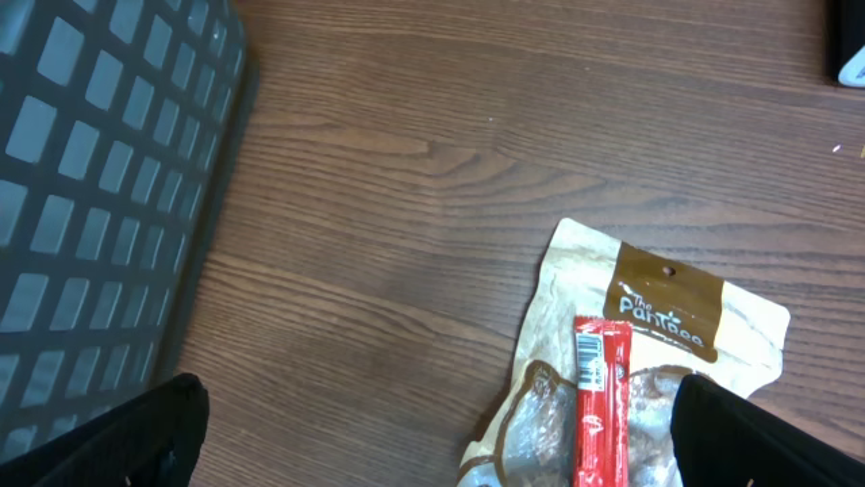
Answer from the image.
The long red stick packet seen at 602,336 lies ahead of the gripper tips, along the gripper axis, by 5.6 inches.
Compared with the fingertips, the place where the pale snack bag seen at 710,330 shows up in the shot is higher.
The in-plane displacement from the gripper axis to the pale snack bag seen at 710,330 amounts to 6.7 inches to the right and 3.7 inches down.
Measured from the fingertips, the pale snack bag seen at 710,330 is 9.6 inches away.
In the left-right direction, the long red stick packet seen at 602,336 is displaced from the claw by 4.0 inches to the right.
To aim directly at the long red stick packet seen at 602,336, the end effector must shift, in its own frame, down.
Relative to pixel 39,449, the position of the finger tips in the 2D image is higher.
